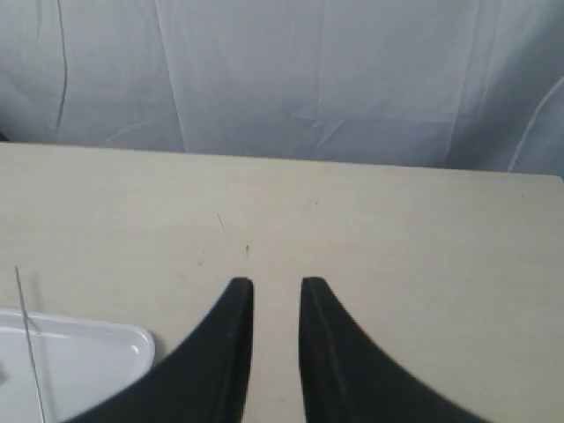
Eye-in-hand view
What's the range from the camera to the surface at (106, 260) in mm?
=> 516 mm.
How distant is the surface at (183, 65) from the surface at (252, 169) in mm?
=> 218 mm.
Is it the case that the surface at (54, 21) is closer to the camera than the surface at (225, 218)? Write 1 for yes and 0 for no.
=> 0
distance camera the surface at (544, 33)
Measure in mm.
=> 601 mm.
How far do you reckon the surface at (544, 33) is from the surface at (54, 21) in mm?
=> 730 mm.
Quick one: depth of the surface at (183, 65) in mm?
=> 715 mm.
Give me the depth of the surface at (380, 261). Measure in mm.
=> 524 mm.
